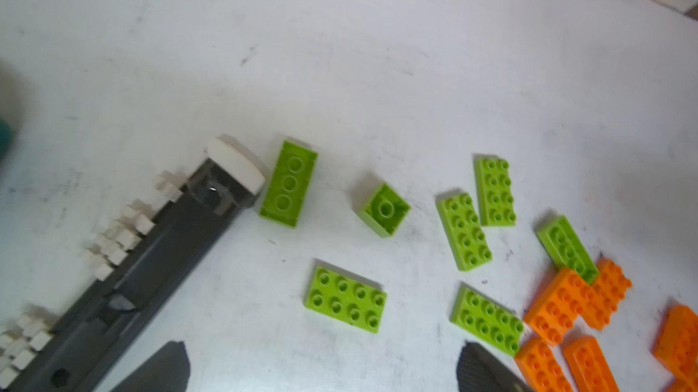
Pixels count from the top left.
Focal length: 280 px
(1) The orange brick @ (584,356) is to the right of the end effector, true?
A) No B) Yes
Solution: B)
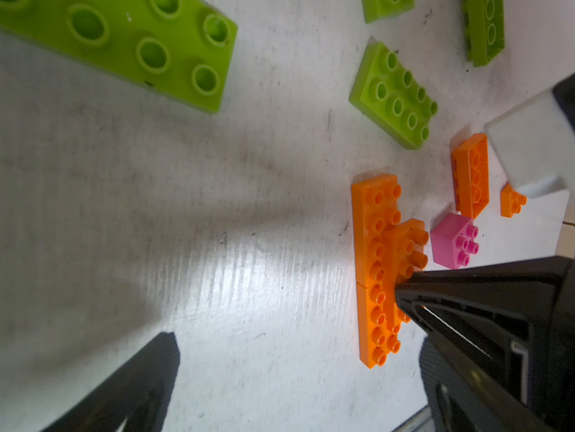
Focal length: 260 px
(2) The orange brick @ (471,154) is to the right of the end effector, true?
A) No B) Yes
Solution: B)
